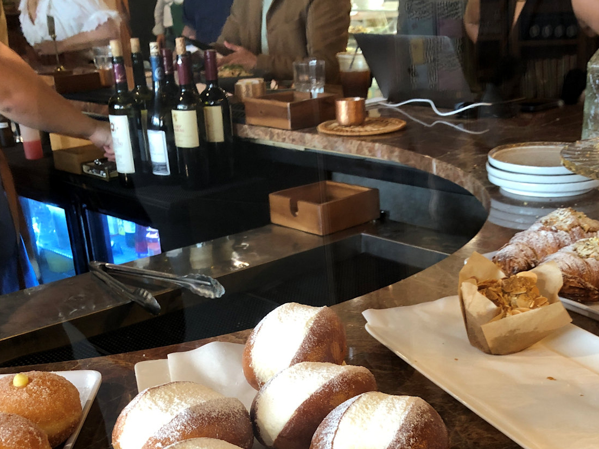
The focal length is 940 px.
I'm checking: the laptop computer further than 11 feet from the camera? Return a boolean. False
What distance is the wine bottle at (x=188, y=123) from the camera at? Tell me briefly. The wine bottle at (x=188, y=123) sits about 5.5 feet away.
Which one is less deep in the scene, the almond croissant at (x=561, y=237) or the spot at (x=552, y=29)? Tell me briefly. I'd say the almond croissant at (x=561, y=237).
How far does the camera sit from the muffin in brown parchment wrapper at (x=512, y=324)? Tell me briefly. 2.9 feet, roughly.
